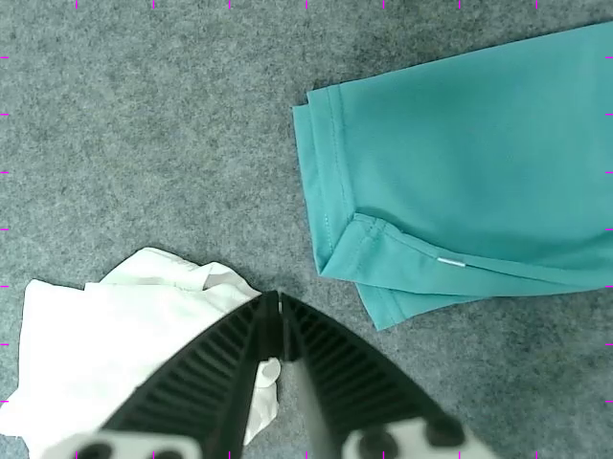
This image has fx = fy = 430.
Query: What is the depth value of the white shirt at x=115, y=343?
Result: 0.253 meters
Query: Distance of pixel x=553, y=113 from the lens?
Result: 0.240 meters
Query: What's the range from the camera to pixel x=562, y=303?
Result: 0.250 meters
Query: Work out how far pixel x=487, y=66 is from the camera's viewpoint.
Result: 0.242 meters
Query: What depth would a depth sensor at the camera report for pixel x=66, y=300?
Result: 0.279 meters
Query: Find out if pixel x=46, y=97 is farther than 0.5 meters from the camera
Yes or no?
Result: No
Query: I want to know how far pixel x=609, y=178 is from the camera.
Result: 0.239 meters
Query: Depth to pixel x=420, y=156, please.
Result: 0.250 meters
